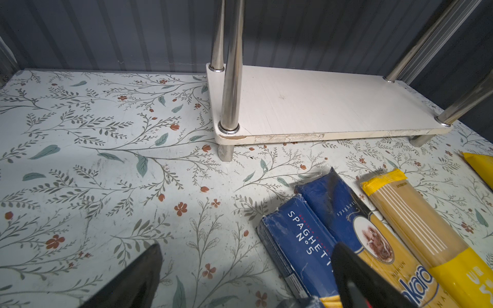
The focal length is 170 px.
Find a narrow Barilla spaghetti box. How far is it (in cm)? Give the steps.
Location: (298, 242)
Endpoints: (278, 268), (331, 235)
Size in the image = sqrt((331 - 278)^2 + (268 - 235)^2) = 62 px
Actual size ≈ 7.2 cm
Distance = focal length * actual size / size in the image = 170 * 7.2 / 62 = 19.7 cm
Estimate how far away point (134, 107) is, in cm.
32.9
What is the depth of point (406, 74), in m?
0.694
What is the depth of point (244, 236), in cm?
22.1
